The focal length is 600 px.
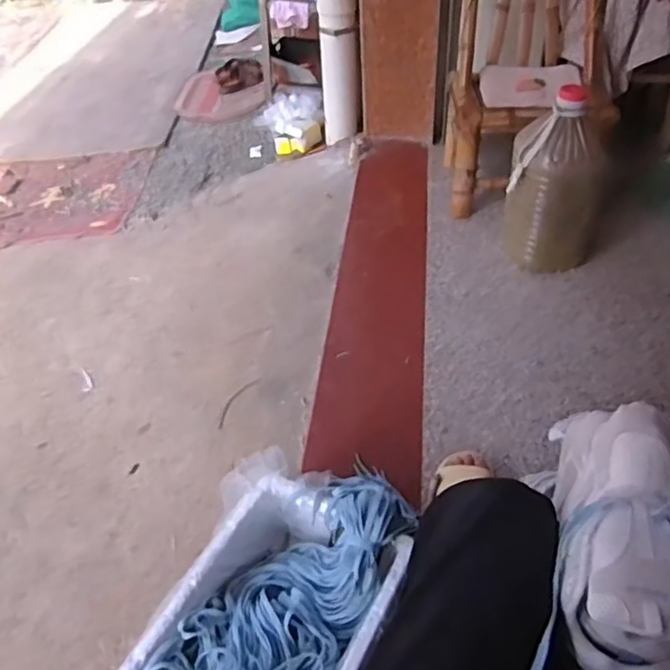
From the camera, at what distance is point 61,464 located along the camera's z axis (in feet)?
4.008

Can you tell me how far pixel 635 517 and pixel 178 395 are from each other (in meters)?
0.982

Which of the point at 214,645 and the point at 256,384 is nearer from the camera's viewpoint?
the point at 214,645

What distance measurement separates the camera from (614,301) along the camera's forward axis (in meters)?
1.329

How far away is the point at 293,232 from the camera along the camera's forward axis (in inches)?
63.86

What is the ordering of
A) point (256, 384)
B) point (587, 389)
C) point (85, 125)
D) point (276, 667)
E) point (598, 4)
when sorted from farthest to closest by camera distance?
point (85, 125), point (598, 4), point (256, 384), point (587, 389), point (276, 667)

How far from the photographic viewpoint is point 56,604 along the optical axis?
3.395ft

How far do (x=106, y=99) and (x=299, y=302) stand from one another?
4.855 feet

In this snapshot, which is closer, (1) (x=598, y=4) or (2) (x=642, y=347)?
(2) (x=642, y=347)

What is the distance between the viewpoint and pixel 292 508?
2.917 ft

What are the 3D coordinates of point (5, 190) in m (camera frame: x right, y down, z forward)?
(-1.056, -0.467, 1.995)

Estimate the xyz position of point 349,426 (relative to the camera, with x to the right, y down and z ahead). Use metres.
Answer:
(0.029, 0.170, 1.140)

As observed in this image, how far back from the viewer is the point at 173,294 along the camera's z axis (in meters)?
1.555

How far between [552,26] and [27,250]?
61.57 inches

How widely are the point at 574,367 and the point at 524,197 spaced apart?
1.297 feet

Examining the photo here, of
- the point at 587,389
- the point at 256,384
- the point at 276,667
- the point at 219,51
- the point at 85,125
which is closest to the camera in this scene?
the point at 276,667

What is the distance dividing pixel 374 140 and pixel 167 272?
0.749 meters

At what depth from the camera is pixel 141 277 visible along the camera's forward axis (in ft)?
5.306

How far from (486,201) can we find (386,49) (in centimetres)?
54.0

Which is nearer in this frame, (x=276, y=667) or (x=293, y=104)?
(x=276, y=667)

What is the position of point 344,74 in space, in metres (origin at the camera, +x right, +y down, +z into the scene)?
(0.028, -0.787, 1.784)

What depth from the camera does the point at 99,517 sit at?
1132 millimetres

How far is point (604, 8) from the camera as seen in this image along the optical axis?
1.438 m
